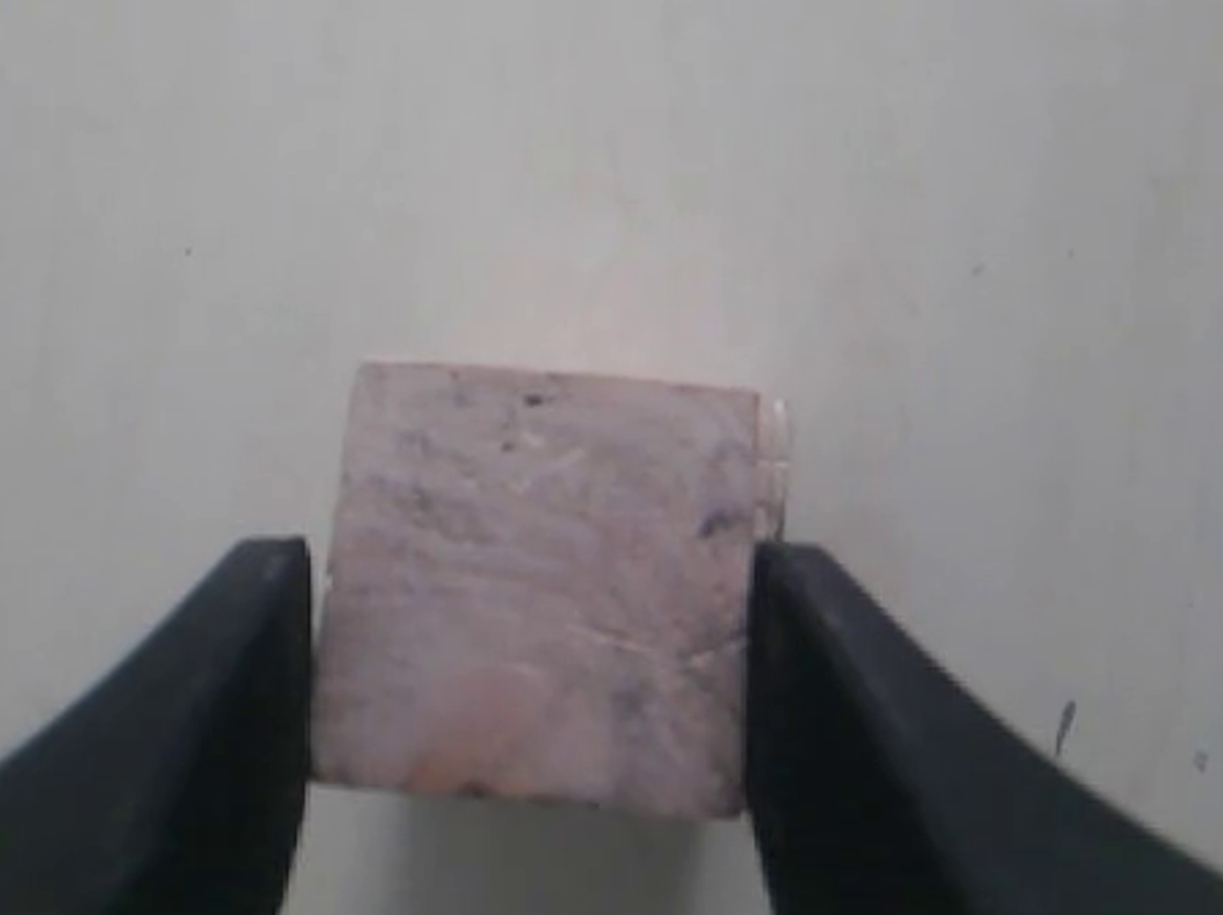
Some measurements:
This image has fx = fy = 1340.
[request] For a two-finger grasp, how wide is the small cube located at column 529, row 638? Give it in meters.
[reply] About 0.040 meters across.
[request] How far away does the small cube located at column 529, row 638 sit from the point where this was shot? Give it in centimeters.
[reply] Close to 9.8 centimeters.
